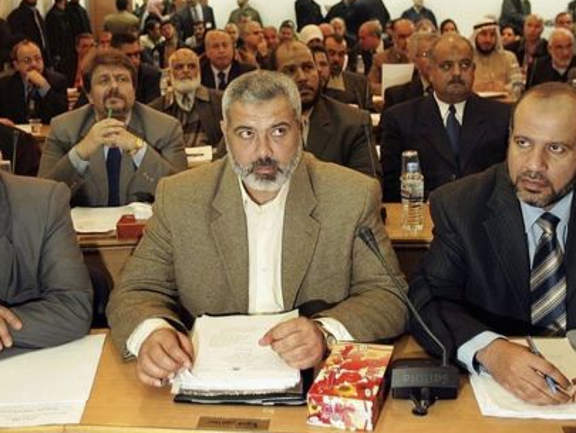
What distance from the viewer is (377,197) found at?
2.41 m

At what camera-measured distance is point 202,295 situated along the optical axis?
7.77ft

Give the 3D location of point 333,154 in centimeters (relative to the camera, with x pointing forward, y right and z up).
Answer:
(419, 23, 31)

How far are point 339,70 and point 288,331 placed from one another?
5239 mm

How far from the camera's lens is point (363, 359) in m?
1.86

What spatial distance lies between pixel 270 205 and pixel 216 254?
0.71 feet

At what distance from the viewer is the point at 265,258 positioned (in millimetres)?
2400

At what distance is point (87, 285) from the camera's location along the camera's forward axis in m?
2.33

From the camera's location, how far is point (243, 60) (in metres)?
8.94

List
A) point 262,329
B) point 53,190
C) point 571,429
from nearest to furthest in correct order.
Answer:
1. point 571,429
2. point 262,329
3. point 53,190

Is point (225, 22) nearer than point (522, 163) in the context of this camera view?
No

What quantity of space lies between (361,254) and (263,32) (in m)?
7.92

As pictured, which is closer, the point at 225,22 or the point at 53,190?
the point at 53,190

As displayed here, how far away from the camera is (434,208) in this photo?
7.56ft

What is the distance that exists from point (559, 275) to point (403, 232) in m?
1.04

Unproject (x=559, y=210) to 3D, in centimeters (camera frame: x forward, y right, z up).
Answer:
(226, 74, 2)

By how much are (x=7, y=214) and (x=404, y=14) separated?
41.1ft

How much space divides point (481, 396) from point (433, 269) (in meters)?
0.51

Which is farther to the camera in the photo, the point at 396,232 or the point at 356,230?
the point at 396,232

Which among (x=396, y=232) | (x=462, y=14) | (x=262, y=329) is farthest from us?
(x=462, y=14)

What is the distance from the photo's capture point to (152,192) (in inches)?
149

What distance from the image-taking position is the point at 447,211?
2.27 m

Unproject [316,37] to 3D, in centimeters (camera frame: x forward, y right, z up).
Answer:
(795, 27, 170)
